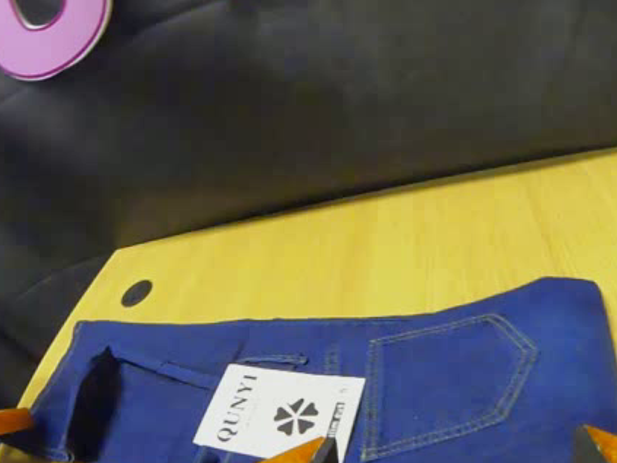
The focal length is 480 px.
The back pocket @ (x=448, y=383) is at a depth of 29.7 cm.
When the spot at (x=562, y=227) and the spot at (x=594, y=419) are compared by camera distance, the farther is the spot at (x=562, y=227).
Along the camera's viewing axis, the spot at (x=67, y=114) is 61.3 cm out.
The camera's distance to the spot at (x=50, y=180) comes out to 69.7 cm.
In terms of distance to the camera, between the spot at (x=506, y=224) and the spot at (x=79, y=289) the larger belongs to the spot at (x=79, y=289).
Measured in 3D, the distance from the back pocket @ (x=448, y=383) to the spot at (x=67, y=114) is 63.9 cm.
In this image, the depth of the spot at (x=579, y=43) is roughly 44.7 cm.
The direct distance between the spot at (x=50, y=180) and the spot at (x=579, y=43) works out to 80.1 cm.
